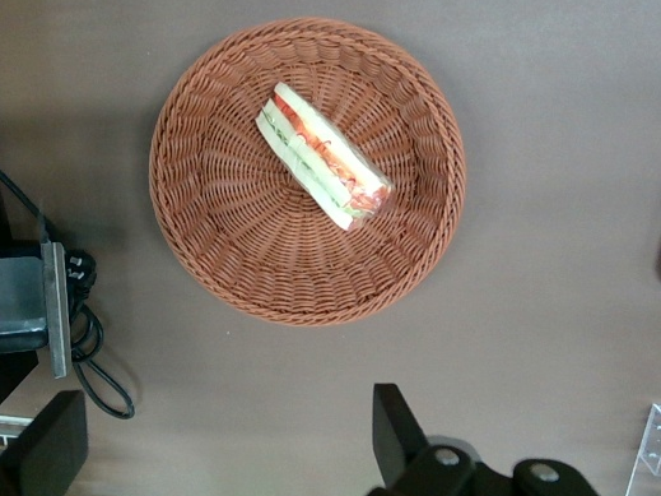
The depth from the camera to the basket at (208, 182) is 508mm.
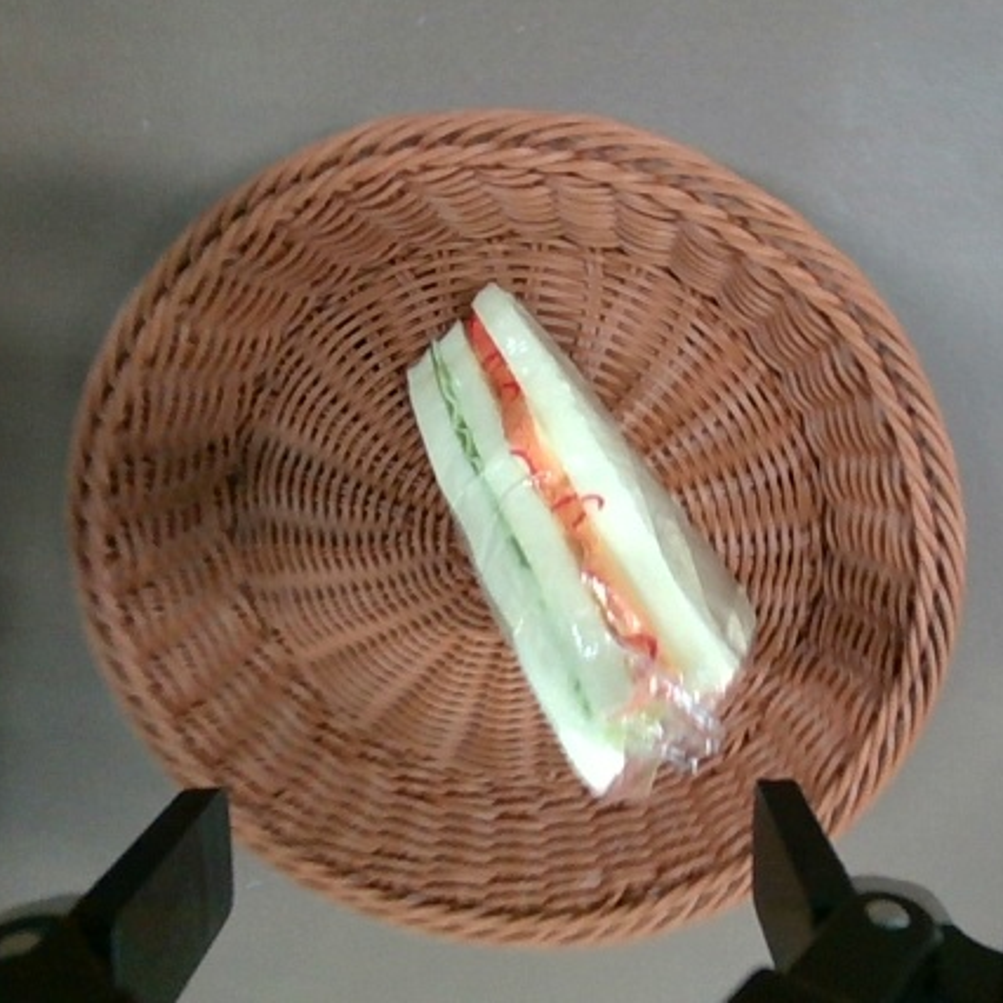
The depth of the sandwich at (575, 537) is 248mm.
